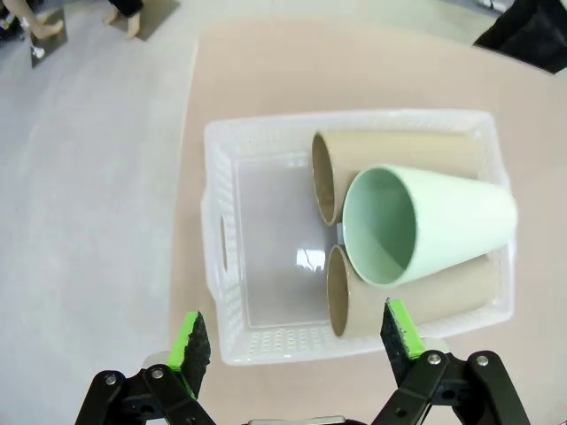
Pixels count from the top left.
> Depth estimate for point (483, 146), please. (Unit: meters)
Somewhere near 0.288m.
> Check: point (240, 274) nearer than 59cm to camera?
Yep
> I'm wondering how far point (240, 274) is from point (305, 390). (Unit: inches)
The distance is about 6.0in.
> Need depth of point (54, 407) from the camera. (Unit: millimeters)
1085mm or so.
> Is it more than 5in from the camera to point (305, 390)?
Yep
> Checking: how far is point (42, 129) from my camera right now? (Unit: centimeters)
121.2cm from the camera.
